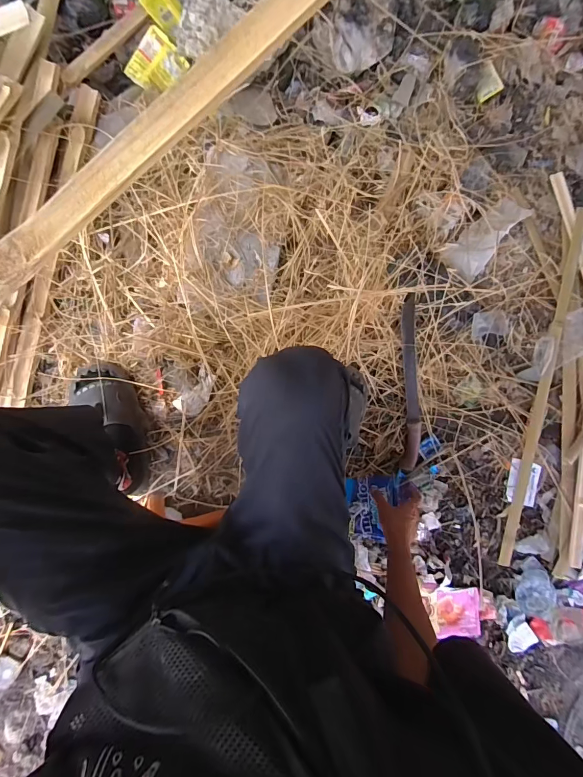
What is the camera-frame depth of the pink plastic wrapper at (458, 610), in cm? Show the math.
Edges: (445, 588), (445, 638)
Physical span parallel to the image plane ≈ 11.9 cm
Span in the image = 638 − 588 = 50 px
Focal length ≈ 370 px
Depth = focal length × physical span ÷ span in the image = 370 × 11.9 ÷ 50 = 88.1 cm
